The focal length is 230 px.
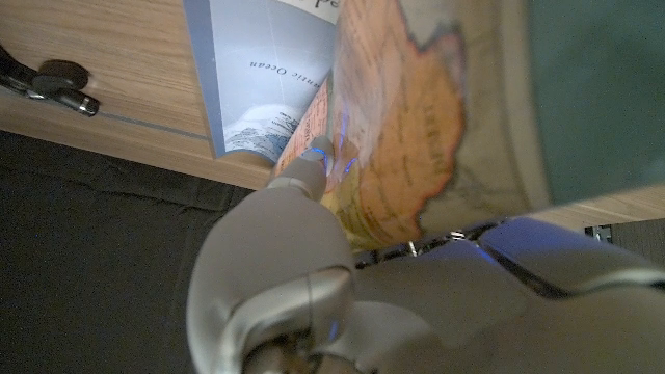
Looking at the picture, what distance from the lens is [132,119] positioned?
1.142 feet

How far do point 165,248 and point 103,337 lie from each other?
271 millimetres

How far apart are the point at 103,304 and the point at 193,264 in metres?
0.272

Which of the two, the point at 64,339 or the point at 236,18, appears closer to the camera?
the point at 236,18

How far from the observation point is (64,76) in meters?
0.236

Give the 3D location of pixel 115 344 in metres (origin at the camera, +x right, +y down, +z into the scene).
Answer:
(-0.607, 0.374, 0.642)

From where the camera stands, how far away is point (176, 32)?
0.566ft

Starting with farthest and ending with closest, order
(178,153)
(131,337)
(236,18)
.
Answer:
(131,337) > (178,153) > (236,18)

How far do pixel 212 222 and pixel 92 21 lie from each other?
56.3 centimetres

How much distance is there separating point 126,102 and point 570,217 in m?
0.620

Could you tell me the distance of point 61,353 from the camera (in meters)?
0.641

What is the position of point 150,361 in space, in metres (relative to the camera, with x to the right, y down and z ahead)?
(-0.507, 0.412, 0.635)

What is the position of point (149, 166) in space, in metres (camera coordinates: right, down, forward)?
(-0.551, -0.087, 0.687)

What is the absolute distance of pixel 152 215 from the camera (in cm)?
68.3

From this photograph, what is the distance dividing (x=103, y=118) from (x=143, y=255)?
0.444 meters

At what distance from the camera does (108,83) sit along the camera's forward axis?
0.864ft

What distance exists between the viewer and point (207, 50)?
175 millimetres

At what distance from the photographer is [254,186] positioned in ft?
1.880

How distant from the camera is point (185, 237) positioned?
677mm

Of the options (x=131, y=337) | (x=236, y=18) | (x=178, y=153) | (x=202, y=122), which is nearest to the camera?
(x=236, y=18)

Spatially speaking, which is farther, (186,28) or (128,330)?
(128,330)

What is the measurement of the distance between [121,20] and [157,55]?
0.097 ft

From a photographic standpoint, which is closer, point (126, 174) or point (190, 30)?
point (190, 30)
